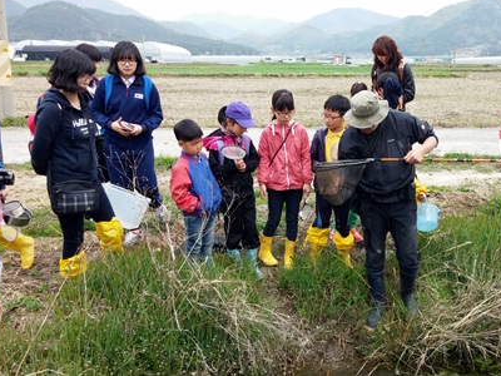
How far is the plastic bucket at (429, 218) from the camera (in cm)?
459.8
